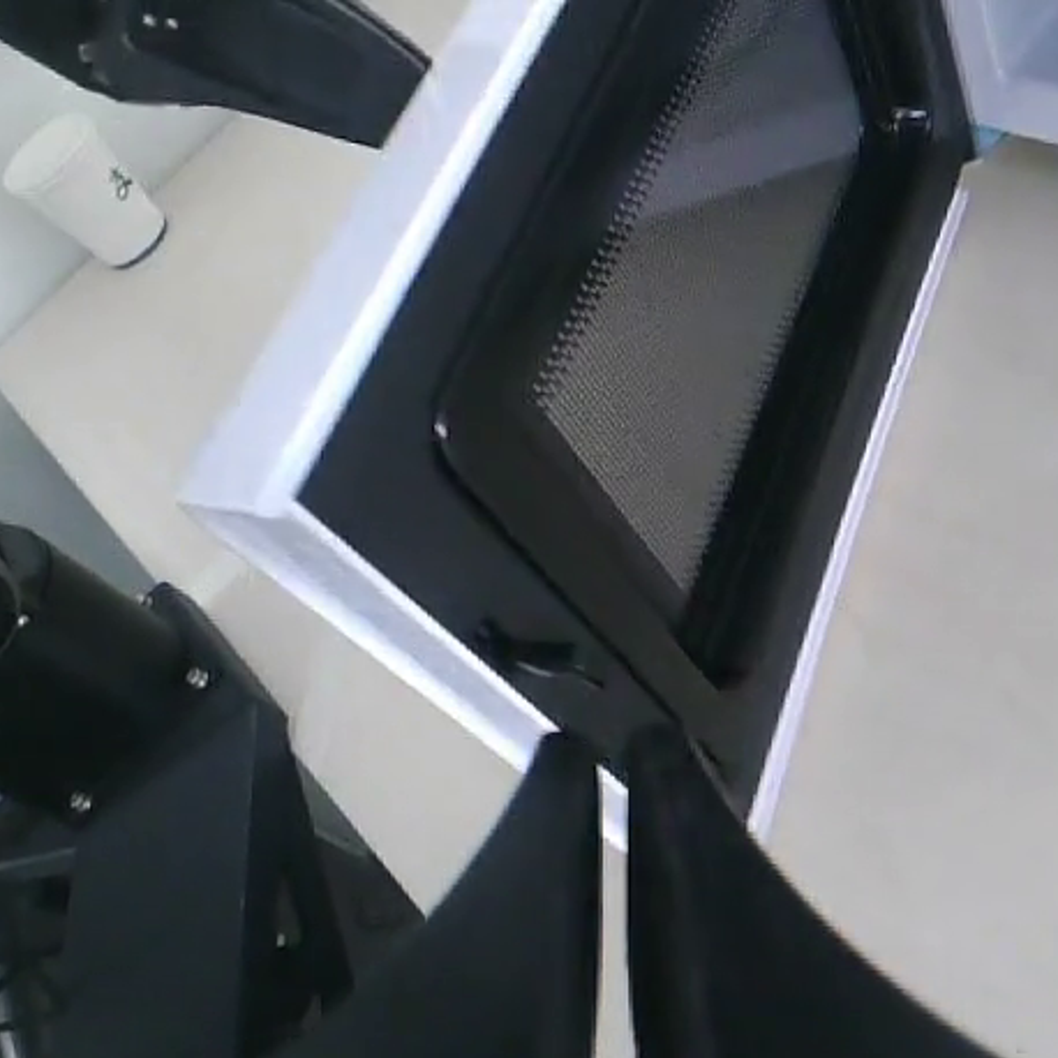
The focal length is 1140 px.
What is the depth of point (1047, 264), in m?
0.49
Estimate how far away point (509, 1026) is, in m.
0.07
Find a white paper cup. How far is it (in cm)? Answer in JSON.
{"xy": [91, 190], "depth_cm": 80.9}
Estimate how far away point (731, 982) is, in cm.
7.2
